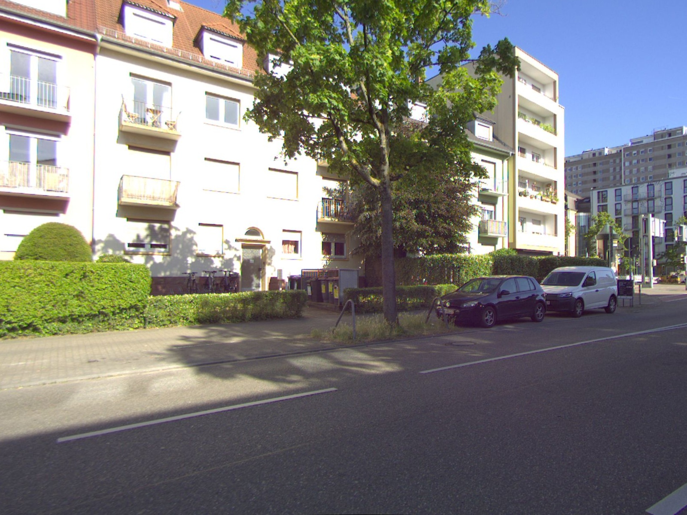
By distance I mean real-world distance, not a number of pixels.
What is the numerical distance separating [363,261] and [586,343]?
16.8m

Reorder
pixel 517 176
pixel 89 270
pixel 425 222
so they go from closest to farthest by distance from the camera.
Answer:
pixel 89 270, pixel 425 222, pixel 517 176

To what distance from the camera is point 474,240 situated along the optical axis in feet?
99.2

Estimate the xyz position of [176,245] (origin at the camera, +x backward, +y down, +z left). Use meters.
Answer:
(-19.23, -0.52, 7.41)

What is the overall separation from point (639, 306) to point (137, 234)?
22346mm

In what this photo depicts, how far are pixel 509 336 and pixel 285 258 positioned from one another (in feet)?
46.6

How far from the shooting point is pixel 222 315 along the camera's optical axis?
515 inches

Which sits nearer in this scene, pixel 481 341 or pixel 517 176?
pixel 481 341

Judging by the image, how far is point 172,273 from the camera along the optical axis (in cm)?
1908

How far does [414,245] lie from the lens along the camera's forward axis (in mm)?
23878

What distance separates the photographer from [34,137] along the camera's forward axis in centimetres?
1927

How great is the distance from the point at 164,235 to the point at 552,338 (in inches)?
637

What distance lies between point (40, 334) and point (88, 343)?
203 cm

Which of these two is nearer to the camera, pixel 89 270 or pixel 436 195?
pixel 89 270

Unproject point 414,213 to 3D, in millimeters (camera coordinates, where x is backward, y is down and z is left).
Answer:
(-21376, -2180, -3664)

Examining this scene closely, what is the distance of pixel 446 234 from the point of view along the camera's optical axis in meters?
21.3

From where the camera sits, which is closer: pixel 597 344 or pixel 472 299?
pixel 597 344

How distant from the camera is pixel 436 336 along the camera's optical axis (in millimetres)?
9965

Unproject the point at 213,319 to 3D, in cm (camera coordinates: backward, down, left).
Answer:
(-1282, 178, 387)

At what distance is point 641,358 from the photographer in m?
6.68

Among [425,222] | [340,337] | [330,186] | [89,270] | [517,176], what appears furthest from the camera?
[517,176]

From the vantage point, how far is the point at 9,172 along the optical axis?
15508 millimetres

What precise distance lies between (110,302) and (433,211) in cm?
1481
